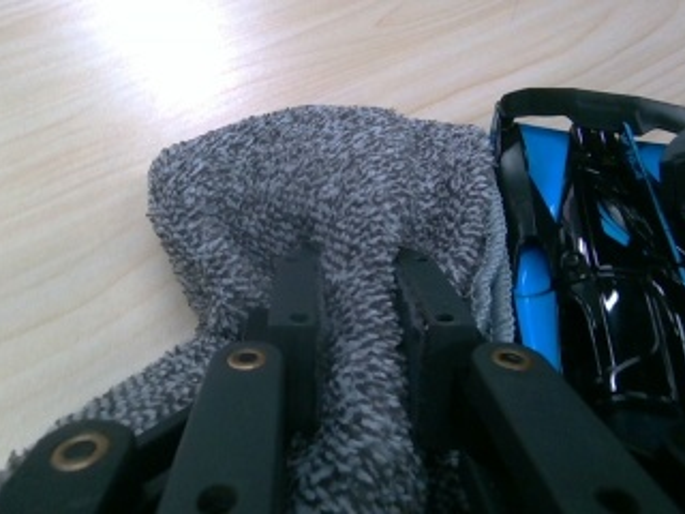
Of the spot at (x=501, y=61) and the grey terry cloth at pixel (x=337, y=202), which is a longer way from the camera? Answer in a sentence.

The spot at (x=501, y=61) is farther.

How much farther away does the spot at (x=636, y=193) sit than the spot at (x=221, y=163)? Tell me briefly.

by 25mm

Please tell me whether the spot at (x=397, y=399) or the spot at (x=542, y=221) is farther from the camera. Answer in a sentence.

The spot at (x=542, y=221) is further away.

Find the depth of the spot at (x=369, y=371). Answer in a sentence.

Its depth is about 77mm.

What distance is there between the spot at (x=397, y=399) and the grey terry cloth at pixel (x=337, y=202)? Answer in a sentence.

They're about 38mm apart.

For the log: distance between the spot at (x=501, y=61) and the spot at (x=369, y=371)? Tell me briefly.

168mm

